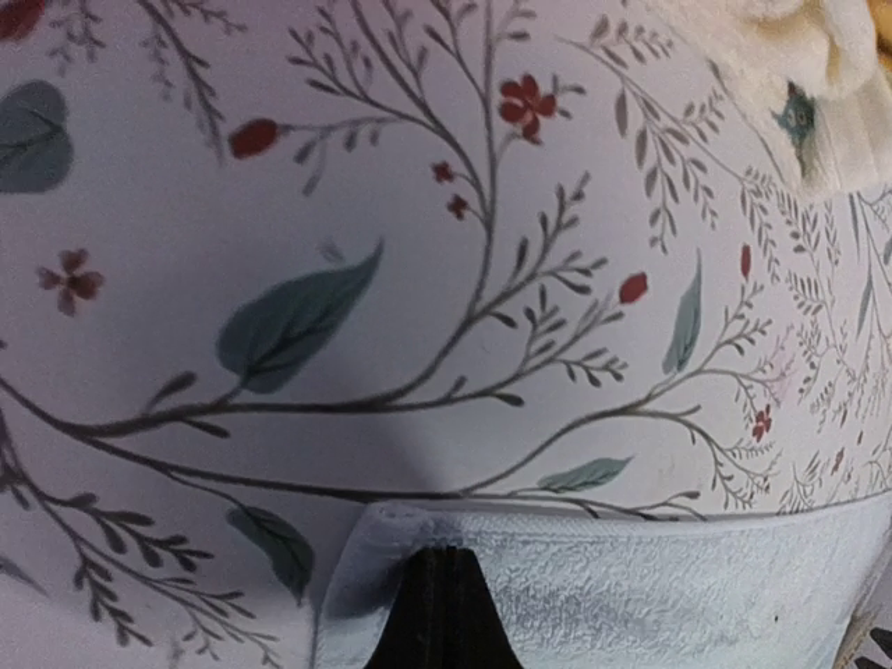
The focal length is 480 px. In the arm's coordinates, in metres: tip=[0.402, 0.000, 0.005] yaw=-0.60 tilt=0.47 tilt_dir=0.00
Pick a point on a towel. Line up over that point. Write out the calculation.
Towel: pixel (747, 593)
Spot straight below the gripper: (438, 561)
Offset right in the image ≈ 0.158 m
Offset up in the image ≈ -0.089 m
Image right, in the arm's axes = (cos(yaw), sin(yaw)) = (cos(-0.60), sin(-0.60)) = (0.825, -0.565)
Image up, in the arm's axes = (-sin(yaw), cos(yaw)) = (0.565, 0.825)
Move = offset right * image right + offset up * image up = 0.158 * (0.825, -0.565) + (-0.089) * (0.565, 0.825) = (0.080, -0.163) m
Goal = tip + move = (0.402, 0.000) + (0.080, -0.163) = (0.482, -0.163) m
Distance to move = sqrt(0.080^2 + (-0.163)^2) = 0.182 m
Already lined up (within 0.02 m)? 0.182 >= 0.02, so no
